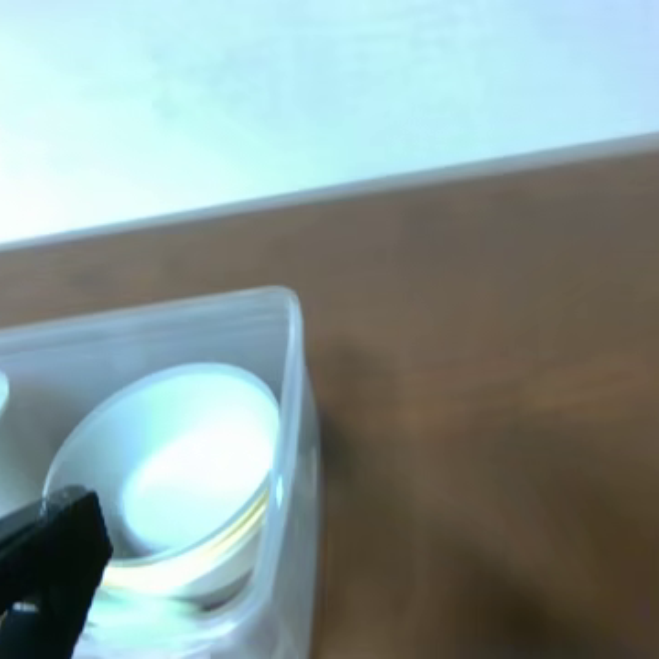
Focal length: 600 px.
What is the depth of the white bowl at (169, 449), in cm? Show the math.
Real size ≈ 11.7 cm
Edges: (140, 592), (176, 366)
Size in the image = √((176 − 140)² + (592 − 366)²) = 229 px
Distance from the camera = focal length × real size ÷ size in the image = 600 × 11.7 ÷ 229 = 30.7 cm
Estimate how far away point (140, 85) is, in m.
0.553
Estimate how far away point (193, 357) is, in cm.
34.1
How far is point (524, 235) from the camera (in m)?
0.509
